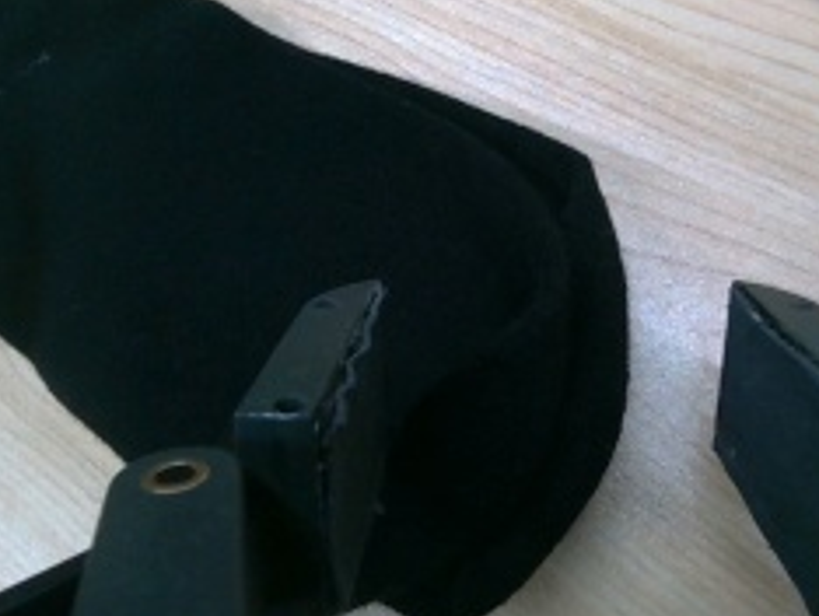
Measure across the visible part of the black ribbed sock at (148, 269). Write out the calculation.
Physical size ≈ 8.1 cm
Opposite edges: (67, 404), (285, 45)
Size in pixels = √((285 - 67)² + (404 - 45)²) = 420 px
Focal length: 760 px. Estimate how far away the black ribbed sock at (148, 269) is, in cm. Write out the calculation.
Depth = focal length × physical size / size in pixels = 760 × 8.1 / 420 = 14.7 cm
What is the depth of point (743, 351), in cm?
9.2
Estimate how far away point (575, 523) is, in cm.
11.1
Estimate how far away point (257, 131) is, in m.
0.147
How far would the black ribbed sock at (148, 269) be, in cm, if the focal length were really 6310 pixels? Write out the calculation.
Depth = focal length × physical size / size in pixels = 6310 × 8.1 / 420 = 121.7 cm
